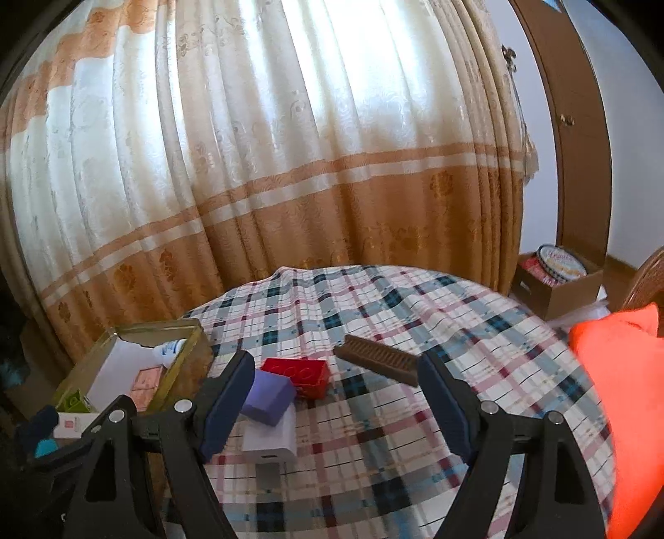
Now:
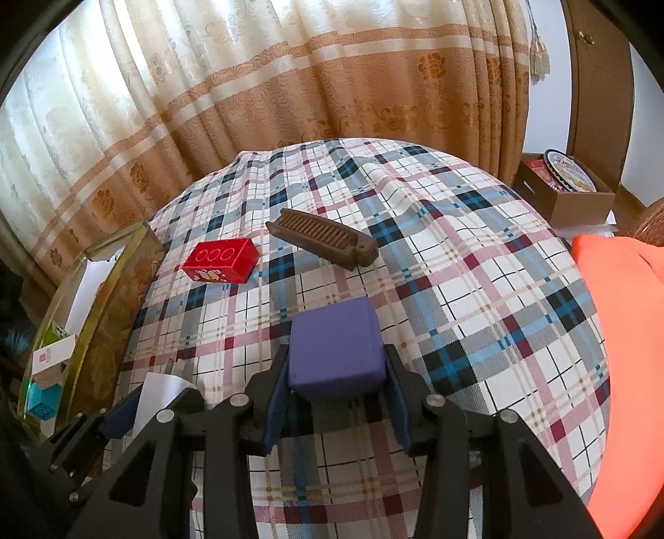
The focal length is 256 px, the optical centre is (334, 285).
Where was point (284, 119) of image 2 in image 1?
[315, 237]
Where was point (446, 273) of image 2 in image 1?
[488, 382]
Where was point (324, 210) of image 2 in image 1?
[380, 336]
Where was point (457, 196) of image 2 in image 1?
[486, 321]
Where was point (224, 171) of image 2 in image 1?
[265, 283]
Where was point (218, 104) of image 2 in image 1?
[255, 211]
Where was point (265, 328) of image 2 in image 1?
[352, 435]
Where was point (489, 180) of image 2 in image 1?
[507, 303]
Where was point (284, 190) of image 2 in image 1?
[337, 314]
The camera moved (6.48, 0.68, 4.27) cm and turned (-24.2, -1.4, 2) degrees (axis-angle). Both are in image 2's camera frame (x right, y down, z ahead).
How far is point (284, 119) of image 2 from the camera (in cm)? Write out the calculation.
Same point in image 1: (315, 237)
Lens distortion: too large to triangulate
Estimated depth: about 43.6 cm
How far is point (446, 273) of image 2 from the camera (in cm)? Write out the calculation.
Same point in image 1: (488, 382)
Lens distortion: too large to triangulate
Estimated depth: about 14.2 cm
